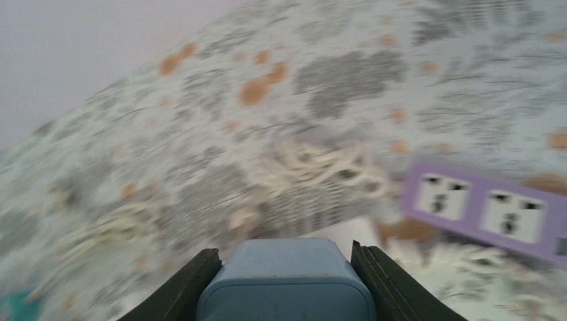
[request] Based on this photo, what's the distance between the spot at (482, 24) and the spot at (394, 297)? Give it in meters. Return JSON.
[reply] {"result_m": 0.342}
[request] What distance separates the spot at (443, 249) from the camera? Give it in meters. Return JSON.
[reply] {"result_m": 0.231}
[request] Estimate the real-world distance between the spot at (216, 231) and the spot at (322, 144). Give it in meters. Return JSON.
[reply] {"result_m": 0.163}
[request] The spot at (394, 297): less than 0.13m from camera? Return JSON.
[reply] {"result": true}
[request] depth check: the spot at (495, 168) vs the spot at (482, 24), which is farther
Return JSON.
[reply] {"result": "spot at (482, 24)"}
